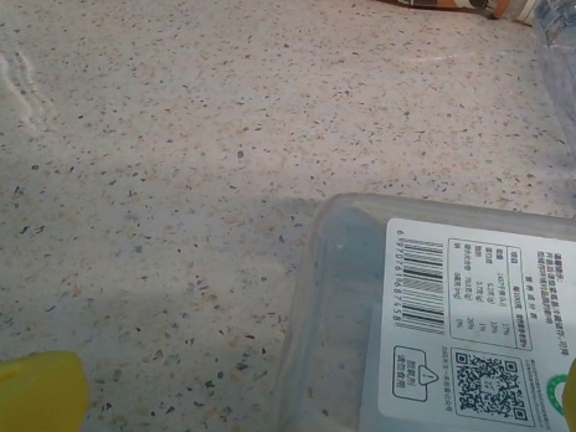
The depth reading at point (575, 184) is nine inches.
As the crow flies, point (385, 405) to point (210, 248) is four inches.
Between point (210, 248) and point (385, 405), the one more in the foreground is point (385, 405).
